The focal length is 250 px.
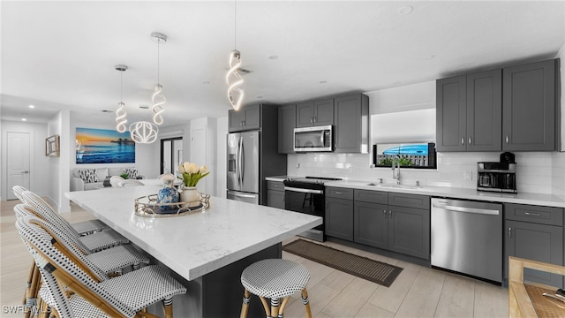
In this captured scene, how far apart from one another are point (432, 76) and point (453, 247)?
2137 mm

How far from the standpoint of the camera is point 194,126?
7.38 m

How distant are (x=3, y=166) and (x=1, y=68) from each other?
6281mm

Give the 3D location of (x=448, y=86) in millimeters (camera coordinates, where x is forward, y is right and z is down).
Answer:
(3160, 2085, -913)

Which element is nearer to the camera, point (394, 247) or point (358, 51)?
point (358, 51)

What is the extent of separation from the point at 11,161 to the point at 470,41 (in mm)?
11053

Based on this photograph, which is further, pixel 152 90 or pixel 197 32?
pixel 152 90

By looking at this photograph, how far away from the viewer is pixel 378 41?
2406mm

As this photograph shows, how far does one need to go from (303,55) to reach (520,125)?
96.3 inches

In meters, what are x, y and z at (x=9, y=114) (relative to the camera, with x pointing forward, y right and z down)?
(6.46, -7.00, -1.14)

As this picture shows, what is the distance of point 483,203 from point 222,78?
3478 mm

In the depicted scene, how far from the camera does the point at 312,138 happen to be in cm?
446

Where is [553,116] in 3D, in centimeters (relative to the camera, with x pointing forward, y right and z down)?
(254, 272, -43)

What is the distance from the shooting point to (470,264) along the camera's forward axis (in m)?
2.71

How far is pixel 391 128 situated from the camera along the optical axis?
3.90m

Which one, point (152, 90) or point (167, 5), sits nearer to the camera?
point (167, 5)

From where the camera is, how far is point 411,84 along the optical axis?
3.68 m

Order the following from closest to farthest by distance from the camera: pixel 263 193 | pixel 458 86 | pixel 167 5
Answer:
1. pixel 167 5
2. pixel 458 86
3. pixel 263 193

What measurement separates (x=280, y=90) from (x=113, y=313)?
357cm

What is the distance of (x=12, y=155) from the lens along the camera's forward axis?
7449 millimetres

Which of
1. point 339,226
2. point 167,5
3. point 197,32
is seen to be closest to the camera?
point 167,5

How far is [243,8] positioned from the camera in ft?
6.18

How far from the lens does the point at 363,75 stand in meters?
3.34
